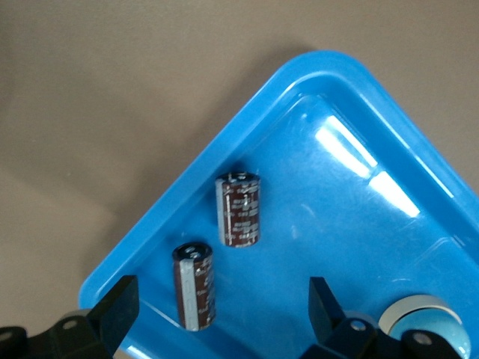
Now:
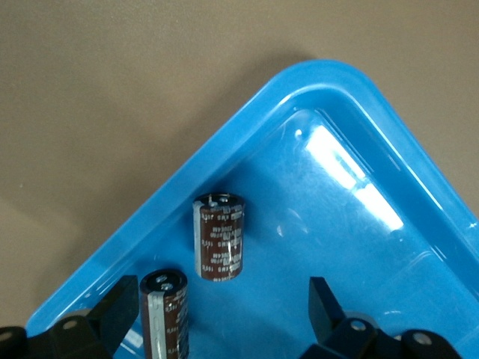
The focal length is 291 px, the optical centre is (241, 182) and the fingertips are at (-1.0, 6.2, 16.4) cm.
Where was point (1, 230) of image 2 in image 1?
[53, 213]
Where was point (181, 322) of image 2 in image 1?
[208, 286]
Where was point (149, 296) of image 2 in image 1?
[181, 263]
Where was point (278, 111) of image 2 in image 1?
[283, 98]
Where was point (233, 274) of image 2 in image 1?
[253, 241]
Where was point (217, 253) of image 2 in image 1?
[238, 222]
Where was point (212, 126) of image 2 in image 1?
[230, 113]
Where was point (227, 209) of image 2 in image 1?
[245, 184]
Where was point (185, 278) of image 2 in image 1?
[210, 249]
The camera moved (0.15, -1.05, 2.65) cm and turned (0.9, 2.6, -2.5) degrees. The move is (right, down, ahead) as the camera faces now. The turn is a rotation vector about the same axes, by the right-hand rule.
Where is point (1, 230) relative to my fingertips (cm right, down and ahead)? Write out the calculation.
Same point in image 1: (53, 213)
Lens distortion: small
With the camera's turn undone = (53, 213) rotated by (-0.9, -2.6, 2.5) degrees = (32, 210)
Parallax in x = 32 - 1 = 31 px
Pixels from centre = 32 - 241 = -209 px
Depth = (focal length × move right - pixels from centre × move ahead) / parallax = (291 × 0.15 - (-209) × 2.65) / 31 = (43.65 - (-553.85)) / 31 = 597.5 / 31 = 19.3 cm
Right of the camera ≈ -16.1 cm
Down from the camera ≈ 3.2 cm
Offset = (right, down, depth) - fingertips = (-16.1, 3.2, 19.3) - (-1.0, 6.2, 16.4) = (-15.1, -3.0, 2.9) cm
Between the fingers? no
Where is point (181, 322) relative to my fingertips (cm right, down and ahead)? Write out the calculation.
Same point in image 1: (208, 286)
Lens distortion: small
With the camera's turn undone = (208, 286) rotated by (-0.9, -2.6, 2.5) degrees = (190, 290)
Parallax in y = 290 - 322 = -32 px
Pixels from centre = 290 - 182 = 108 px
Depth = (focal length × move down - pixels from centre × move ahead) / parallax = (291 × (-1.05) - 108 × 2.65) / (-32) = (-305.55 - 286.2) / (-32) = -591.75 / (-32) = 18.5 cm
Right of the camera = (x - centre x) × depth / focal length = (181 - 241) × 18.5 / 291 = -3.8 cm
Down from the camera = (y - centre y) × depth / focal length = (322 - 182) × 18.5 / 291 = 8.9 cm
Offset = (right, down, depth) - fingertips = (-3.8, 8.9, 18.5) - (-1.0, 6.2, 16.4) = (-2.8, 2.7, 2.1) cm
Between the fingers? no
